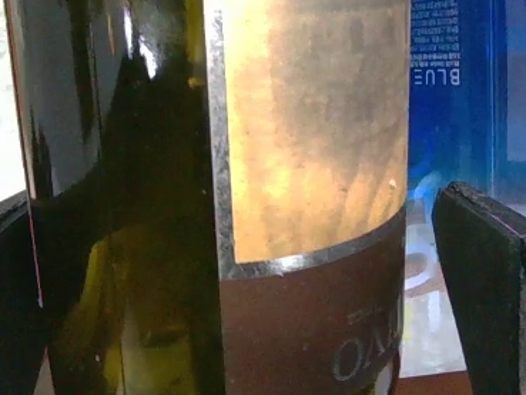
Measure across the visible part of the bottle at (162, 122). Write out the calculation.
Real span ≈ 6.4 cm
Endpoints: (22, 122), (406, 122)
Span in pixels = 406 − 22 = 384 px
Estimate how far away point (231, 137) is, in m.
0.088
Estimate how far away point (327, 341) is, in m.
0.100
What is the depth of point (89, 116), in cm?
9.0
